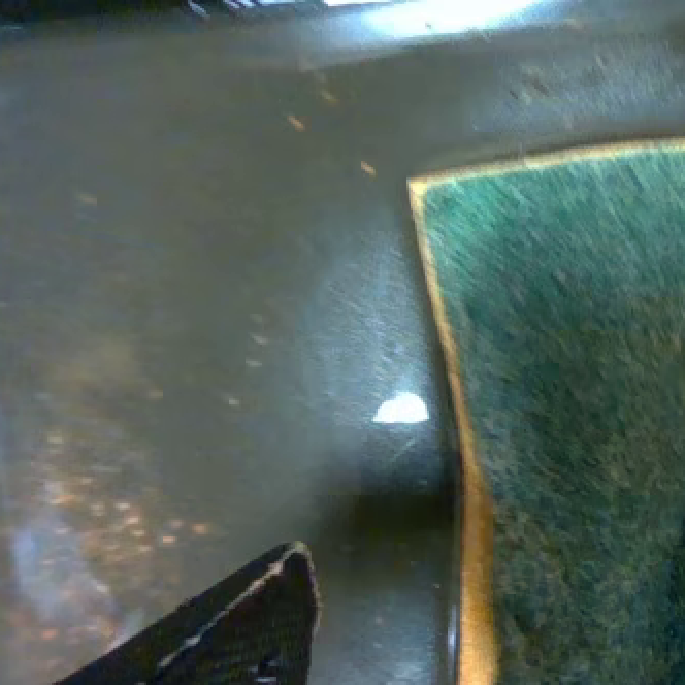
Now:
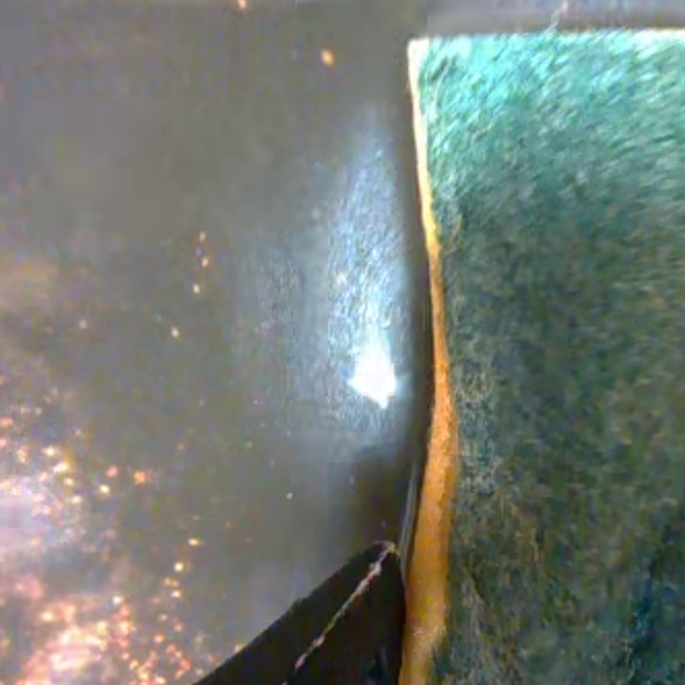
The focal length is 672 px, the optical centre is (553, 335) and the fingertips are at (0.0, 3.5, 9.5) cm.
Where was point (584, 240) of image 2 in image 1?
[571, 326]
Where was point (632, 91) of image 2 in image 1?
[594, 204]
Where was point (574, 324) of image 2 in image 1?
[571, 395]
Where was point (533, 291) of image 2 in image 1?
[534, 372]
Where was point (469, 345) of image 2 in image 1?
[488, 422]
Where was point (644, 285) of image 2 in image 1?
[624, 356]
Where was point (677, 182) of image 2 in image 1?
[640, 271]
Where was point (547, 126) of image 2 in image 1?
[531, 240]
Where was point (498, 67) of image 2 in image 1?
[484, 196]
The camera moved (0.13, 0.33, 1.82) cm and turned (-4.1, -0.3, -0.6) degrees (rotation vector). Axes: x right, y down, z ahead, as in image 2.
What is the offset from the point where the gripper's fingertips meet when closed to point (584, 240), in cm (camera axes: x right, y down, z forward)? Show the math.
In image 1: (571, 326)
Lens distortion: small
Corrected for the turn = (571, 326) rotated by (4.1, 0.3, 0.6) degrees = (575, 278)
Shift in y = 278 − 240 = 38 px
Pixels from centre = 278 − 335 = -57 px
Depth = (focal length × move down − pixels from centre × move ahead) / shift = (672 × 0.33 − (-57) × 1.82) / 38 = (221.76 − (-103.74)) / 38 = 325.5 / 38 = 8.6 cm
Right of the camera = (x − centre x) × depth / focal length = (584 − 553) × 8.6 / 672 = 0.4 cm
Down from the camera = (y − centre y) × depth / focal length = (240 − 335) × 8.6 / 672 = -1.2 cm
From the fingertips = (right, down, depth) − fingertips = (0.4, -1.2, 8.6) − (0.0, 3.5, 9.5) = (0.4, -4.7, -0.9) cm
Would closing now pinch that exact spot? no
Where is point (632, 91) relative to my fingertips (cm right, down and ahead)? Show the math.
In image 1: (594, 204)
Lens distortion: small
Corrected for the turn = (594, 204) rotated by (4.1, 0.3, 0.6) degrees = (600, 154)
Shift in y = 154 − 91 = 63 px
Pixels from centre = 154 − 335 = -181 px
Depth = (focal length × move down − pixels from centre × move ahead) / shift = (672 × 0.33 − (-181) × 1.82) / 63 = (221.76 − (-329.42)) / 63 = 551.18 / 63 = 8.7 cm
Right of the camera = (x − centre x) × depth / focal length = (632 − 553) × 8.7 / 672 = 1.0 cm
Down from the camera = (y − centre y) × depth / focal length = (91 − 335) × 8.7 / 672 = -3.2 cm
From the fingertips = (right, down, depth) − fingertips = (1.0, -3.2, 8.7) − (0.0, 3.5, 9.5) = (1.0, -6.7, -0.8) cm
Would closing now pinch that exact spot? no
